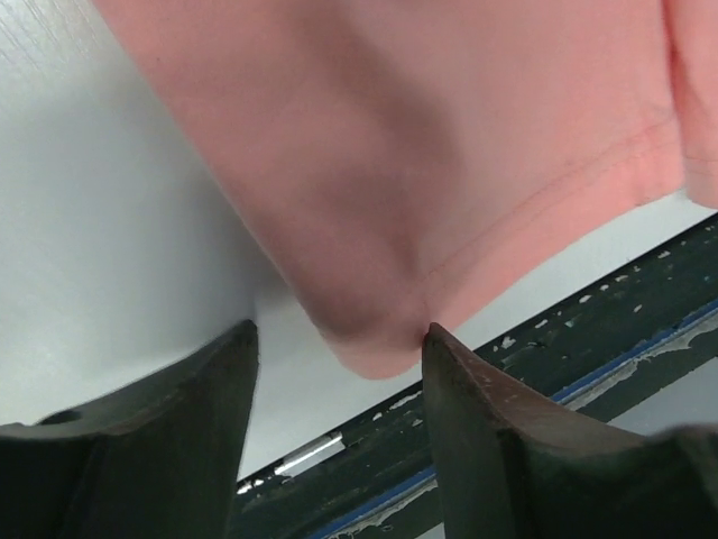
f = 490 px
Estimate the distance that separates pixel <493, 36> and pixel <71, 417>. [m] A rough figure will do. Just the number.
0.12
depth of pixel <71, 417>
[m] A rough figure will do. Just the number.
0.08
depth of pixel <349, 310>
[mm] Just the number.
138
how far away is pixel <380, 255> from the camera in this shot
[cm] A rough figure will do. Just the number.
13
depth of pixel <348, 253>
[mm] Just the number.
130
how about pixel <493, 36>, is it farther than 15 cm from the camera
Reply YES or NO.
NO.
